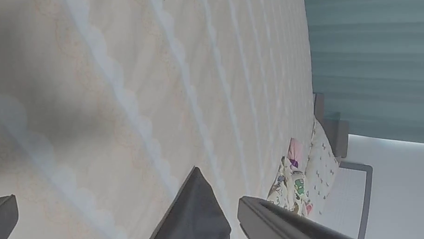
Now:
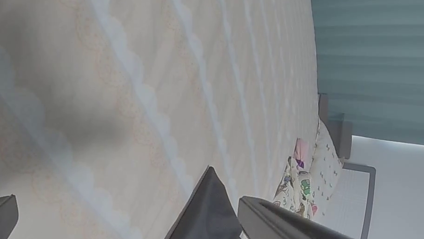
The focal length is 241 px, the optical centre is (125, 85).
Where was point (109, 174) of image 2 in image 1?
[91, 174]
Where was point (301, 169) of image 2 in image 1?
[295, 169]
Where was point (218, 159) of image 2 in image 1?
[205, 160]
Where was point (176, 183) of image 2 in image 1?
[161, 183]
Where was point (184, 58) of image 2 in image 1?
[166, 63]
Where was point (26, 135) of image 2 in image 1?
[10, 138]
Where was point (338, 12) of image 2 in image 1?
[332, 11]
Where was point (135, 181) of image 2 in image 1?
[118, 181]
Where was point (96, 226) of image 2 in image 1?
[80, 224]
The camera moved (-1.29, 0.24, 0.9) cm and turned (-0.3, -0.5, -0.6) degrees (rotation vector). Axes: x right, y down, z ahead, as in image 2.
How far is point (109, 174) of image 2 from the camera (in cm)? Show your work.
In image 1: (91, 174)
Lens distortion: small
Without the rotation = (91, 174) rotated by (0.3, 0.5, 0.6) degrees = (92, 172)
Parallax in x = 92 - 109 = -17 px
Pixels from centre = 92 - 125 = -33 px
Depth = (focal length * move right - pixels from centre * move ahead) / parallax = (241 * (-1.29) - (-33) * 0.9) / (-17) = (-310.89 - (-29.7)) / (-17) = -281.19 / (-17) = 16.5 cm
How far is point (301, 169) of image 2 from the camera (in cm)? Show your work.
In image 1: (295, 169)
Lens distortion: too large to triangulate
Estimated depth ~ 64.3 cm
